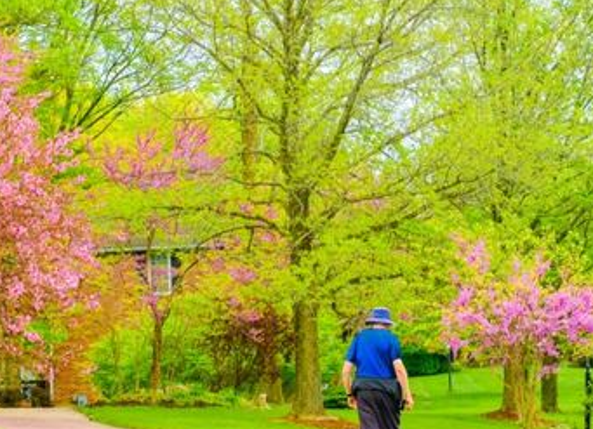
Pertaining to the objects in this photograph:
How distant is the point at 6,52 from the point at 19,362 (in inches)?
500

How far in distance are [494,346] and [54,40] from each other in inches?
591

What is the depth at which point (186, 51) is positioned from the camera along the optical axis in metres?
30.5

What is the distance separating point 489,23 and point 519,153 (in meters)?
6.00

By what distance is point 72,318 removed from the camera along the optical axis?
746 inches

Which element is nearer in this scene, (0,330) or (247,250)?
(0,330)

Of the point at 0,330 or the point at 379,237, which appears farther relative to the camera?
the point at 379,237

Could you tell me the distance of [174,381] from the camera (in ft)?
152

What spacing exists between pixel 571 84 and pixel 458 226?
6.92 metres

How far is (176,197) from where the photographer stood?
30230 mm

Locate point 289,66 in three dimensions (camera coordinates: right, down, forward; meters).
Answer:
(-0.15, -3.19, 29.33)

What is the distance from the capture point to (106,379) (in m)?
47.7

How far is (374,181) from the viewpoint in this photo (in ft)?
99.4

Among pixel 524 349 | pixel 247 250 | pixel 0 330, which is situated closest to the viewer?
pixel 0 330

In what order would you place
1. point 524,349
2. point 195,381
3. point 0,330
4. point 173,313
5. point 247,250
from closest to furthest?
point 0,330
point 524,349
point 247,250
point 173,313
point 195,381

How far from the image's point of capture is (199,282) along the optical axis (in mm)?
39133

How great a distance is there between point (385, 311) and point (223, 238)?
20594mm

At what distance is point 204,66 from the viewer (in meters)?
30.4

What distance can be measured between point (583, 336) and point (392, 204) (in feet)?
16.7

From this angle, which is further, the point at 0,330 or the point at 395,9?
the point at 395,9

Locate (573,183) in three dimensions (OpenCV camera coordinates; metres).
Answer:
(7.29, -0.83, 35.75)

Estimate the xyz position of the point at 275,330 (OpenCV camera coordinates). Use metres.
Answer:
(-0.64, 3.56, 41.31)

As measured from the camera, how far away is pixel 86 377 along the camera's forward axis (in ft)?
145
